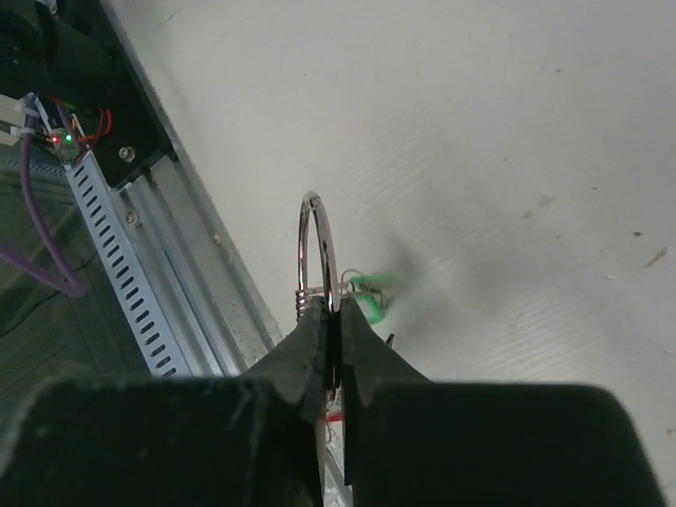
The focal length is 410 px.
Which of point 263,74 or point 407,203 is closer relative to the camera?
point 407,203

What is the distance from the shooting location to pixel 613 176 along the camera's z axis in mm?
242

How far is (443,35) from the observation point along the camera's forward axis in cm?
27.8

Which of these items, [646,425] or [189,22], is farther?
[189,22]

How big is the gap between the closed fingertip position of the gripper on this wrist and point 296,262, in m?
0.16

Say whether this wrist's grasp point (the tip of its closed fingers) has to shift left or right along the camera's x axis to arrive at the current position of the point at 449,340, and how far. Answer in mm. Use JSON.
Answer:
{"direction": "right", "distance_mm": 73}

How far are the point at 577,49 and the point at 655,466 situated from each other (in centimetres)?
24.9

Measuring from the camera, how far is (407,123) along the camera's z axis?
28.3 centimetres

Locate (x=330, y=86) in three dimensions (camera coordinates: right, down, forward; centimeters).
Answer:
(-0.7, -12.6, 30.3)

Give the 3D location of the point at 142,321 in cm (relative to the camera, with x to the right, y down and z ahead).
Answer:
(-17.1, 5.6, 35.4)

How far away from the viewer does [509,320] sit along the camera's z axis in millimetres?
258

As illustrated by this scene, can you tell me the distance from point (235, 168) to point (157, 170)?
0.260 feet

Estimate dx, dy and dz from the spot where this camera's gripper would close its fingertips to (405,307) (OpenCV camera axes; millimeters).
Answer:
(46, 17, 130)

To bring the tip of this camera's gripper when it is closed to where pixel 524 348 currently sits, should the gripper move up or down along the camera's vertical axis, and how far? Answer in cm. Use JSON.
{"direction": "down", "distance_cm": 3.9}

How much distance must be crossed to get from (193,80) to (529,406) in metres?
0.38

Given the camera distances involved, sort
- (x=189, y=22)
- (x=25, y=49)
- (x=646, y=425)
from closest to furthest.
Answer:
(x=646, y=425) → (x=25, y=49) → (x=189, y=22)

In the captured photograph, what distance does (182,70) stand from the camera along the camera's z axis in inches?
13.70

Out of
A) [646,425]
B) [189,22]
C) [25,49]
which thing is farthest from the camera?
[189,22]

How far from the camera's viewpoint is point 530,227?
0.839ft

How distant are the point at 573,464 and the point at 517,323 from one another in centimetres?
24.6

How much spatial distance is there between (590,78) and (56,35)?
377 mm

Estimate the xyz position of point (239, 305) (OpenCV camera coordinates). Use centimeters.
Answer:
(-7.9, 3.9, 32.2)

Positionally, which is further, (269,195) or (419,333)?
(269,195)

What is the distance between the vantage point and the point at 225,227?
1.077 ft

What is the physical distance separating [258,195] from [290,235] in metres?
0.04

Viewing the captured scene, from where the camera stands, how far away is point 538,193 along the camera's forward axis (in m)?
0.26

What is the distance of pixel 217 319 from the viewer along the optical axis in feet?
1.08
